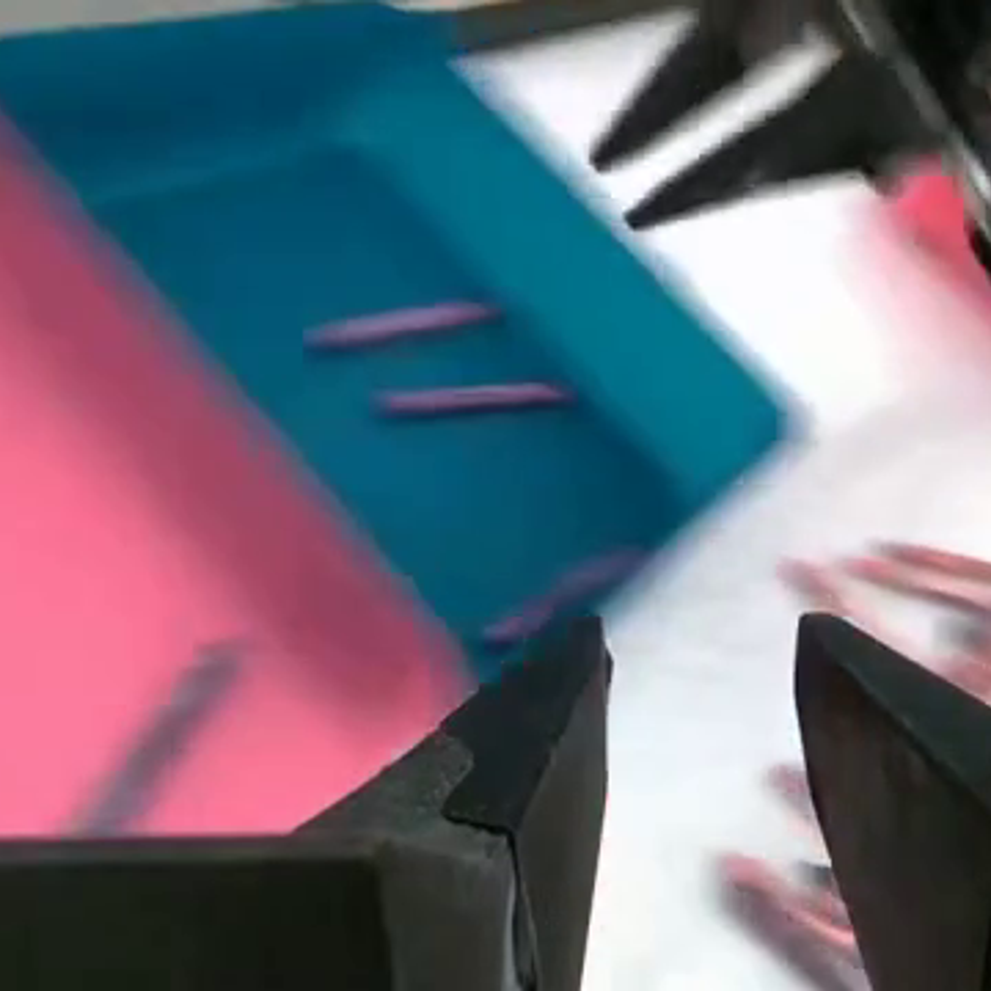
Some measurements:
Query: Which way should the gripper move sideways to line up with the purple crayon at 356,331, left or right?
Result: left
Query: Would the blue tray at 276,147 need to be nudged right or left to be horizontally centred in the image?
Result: right
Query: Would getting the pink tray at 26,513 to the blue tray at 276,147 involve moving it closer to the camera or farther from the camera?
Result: farther
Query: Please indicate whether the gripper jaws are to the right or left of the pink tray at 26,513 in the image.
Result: right
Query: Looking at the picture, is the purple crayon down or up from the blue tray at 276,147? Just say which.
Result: down
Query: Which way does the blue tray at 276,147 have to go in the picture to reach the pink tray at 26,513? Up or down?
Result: down
